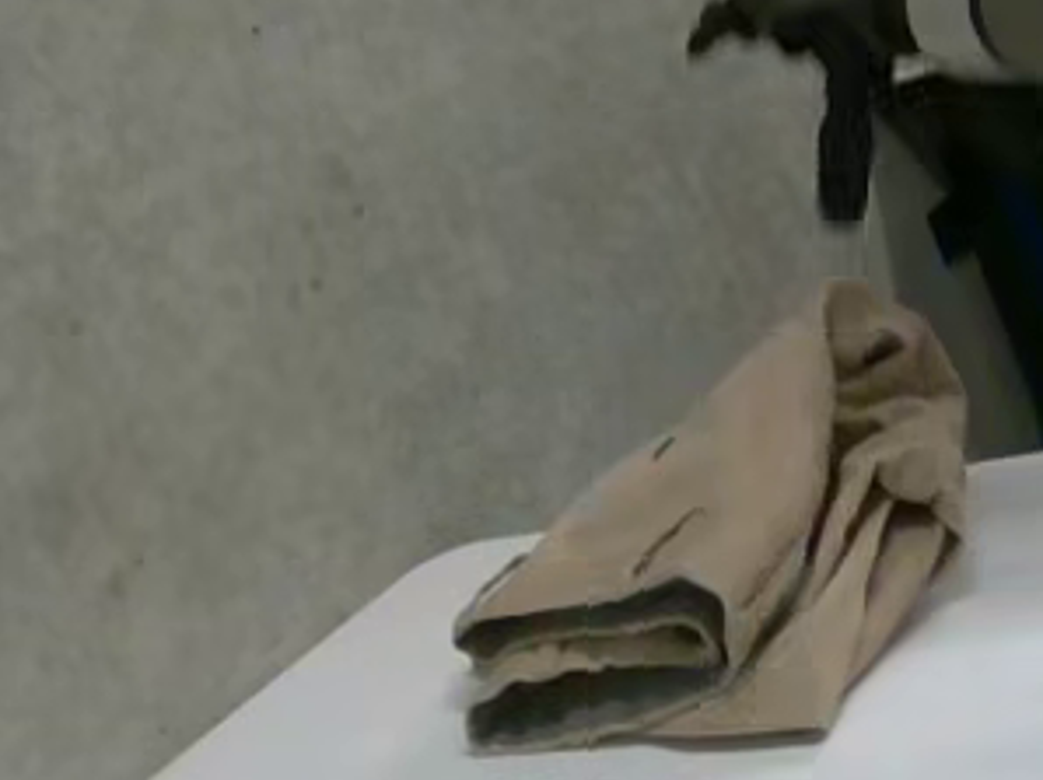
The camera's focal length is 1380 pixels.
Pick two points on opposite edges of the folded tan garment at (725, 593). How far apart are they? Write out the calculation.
True span ≈ 25.3 cm
Edge pixels: (556, 751), (956, 380)
Span in pixels = √((956 − 556)² + (751 − 380)²) = 546 px
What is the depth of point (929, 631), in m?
0.58
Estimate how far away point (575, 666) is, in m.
0.60
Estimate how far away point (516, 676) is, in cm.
61.2
